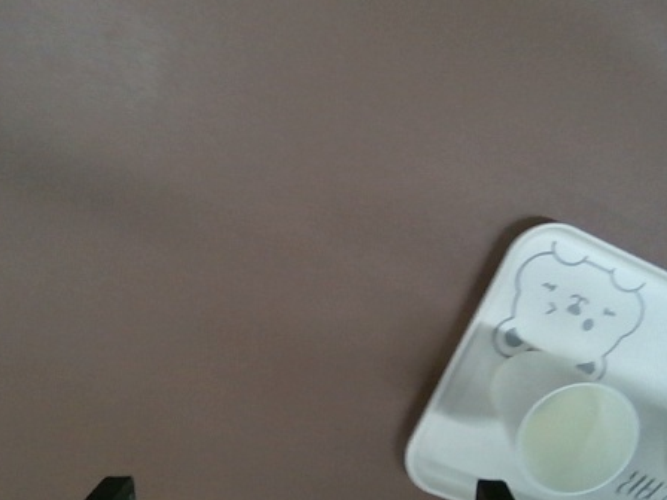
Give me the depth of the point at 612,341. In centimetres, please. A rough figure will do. The depth is 42 centimetres.
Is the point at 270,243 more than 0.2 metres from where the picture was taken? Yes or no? yes
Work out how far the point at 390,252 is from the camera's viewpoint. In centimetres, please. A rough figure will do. The point at 390,252 sits about 40 centimetres away.
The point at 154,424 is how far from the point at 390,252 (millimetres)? About 213 millimetres, straight-line.
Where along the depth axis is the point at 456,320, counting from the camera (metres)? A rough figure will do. I'd estimate 0.41 metres.
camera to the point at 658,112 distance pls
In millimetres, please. It's about 393 millimetres away.
